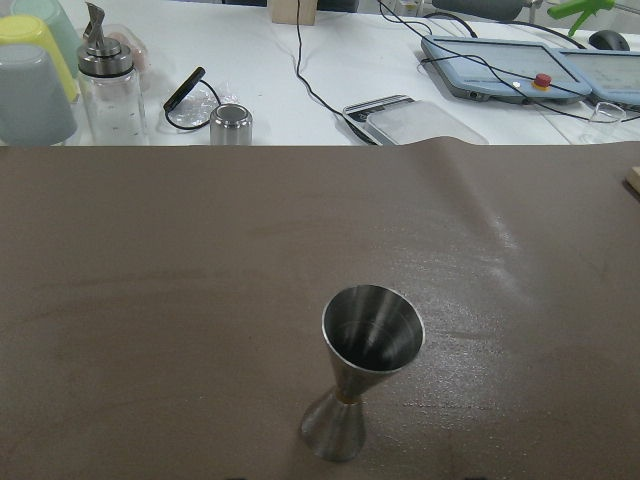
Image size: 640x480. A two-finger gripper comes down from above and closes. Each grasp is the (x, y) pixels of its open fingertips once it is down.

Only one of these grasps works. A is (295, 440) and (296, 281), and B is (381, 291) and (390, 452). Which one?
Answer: B

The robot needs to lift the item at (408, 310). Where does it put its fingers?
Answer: [[297, 330], [427, 386]]

